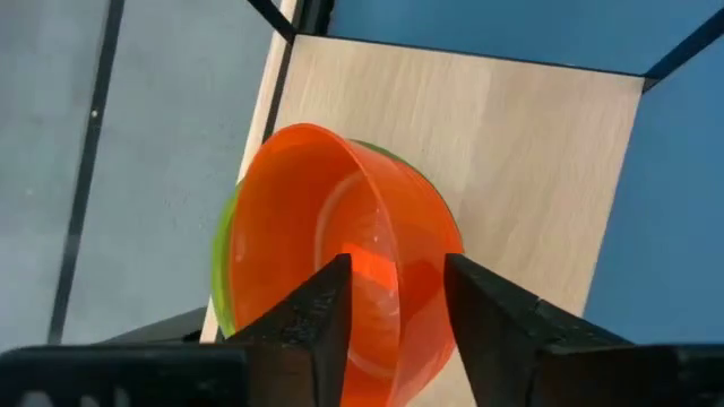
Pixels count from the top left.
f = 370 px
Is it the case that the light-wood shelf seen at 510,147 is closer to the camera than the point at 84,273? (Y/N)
Y.

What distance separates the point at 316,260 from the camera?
7.3 inches.

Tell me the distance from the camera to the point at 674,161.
8.7 inches.

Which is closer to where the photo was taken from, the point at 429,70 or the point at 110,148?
The point at 429,70.

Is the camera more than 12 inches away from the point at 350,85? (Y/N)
N.

